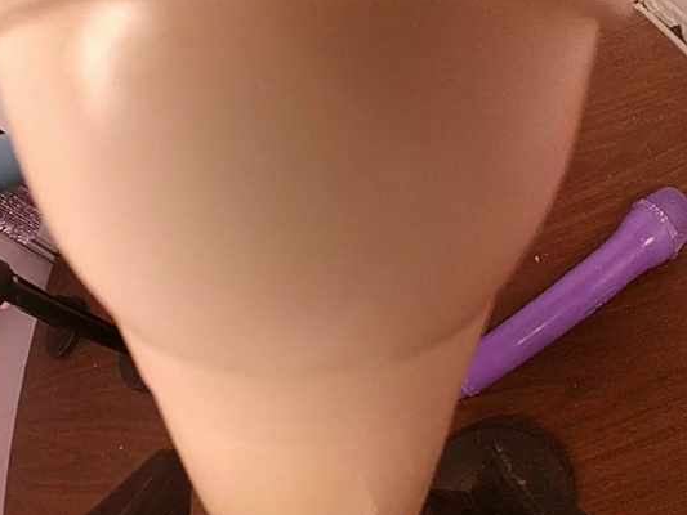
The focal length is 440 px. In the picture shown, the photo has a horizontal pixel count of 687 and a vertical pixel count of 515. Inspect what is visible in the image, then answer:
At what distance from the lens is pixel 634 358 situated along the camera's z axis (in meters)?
0.26

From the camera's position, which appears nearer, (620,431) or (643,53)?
(620,431)

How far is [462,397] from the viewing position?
0.30 m

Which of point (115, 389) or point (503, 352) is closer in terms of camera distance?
point (503, 352)

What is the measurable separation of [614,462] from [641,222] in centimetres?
16.5

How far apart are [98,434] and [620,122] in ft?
2.27

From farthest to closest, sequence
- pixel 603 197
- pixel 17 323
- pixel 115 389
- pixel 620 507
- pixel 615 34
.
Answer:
pixel 17 323 > pixel 115 389 > pixel 615 34 > pixel 603 197 > pixel 620 507

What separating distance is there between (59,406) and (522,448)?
2.072ft

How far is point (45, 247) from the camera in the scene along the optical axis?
822mm

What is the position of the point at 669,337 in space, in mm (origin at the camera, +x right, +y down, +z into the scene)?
(232, 59, 248)

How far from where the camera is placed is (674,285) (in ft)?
0.85

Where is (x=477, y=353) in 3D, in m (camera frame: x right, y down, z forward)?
(0.094, 0.068, 0.293)

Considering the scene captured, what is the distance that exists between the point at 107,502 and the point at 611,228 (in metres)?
0.36

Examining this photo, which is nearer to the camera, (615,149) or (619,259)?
(619,259)

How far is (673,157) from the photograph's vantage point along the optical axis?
30.0cm

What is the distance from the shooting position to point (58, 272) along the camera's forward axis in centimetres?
75.6

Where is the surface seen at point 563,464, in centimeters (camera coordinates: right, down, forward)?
(15.0, 14.0, 24.9)

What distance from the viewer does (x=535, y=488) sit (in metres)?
0.07

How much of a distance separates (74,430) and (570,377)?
1.987 feet

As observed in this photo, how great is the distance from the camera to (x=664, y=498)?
202 millimetres

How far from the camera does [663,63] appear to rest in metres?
0.34

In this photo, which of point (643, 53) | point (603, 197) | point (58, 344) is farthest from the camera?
point (58, 344)

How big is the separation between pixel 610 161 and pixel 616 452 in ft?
0.79
